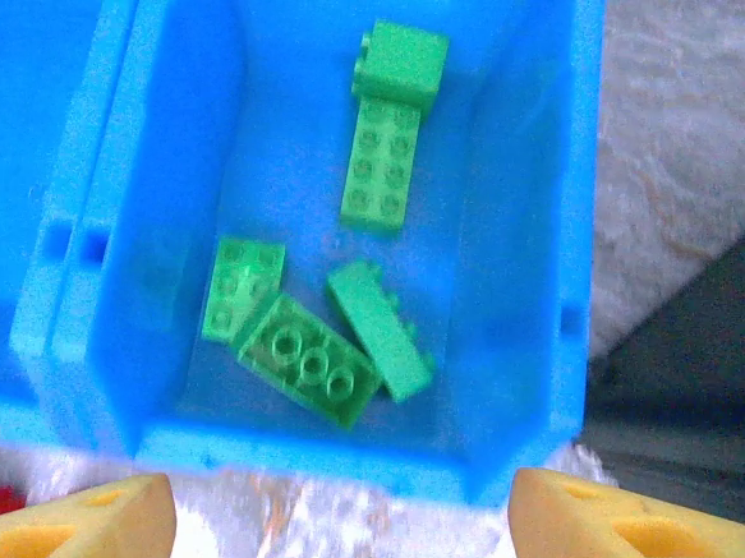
Q: in the end effector's frame, how should the end effector translate to align with the green brick near (380,169)? Roughly is fine. Tell me briefly.
Answer: Jog 2 centimetres to the right and 3 centimetres up.
Give the horizontal offset in the image from the fingertips to the smaller green lego near (247,273). Roughly is fine. Tell me briefly.
Answer: Just about 4 centimetres to the left.
what's the forward distance to the smaller green lego near (247,273) from the fingertips along the approach axis
Roughly is fine. Tell me briefly.
Answer: Roughly 15 centimetres.
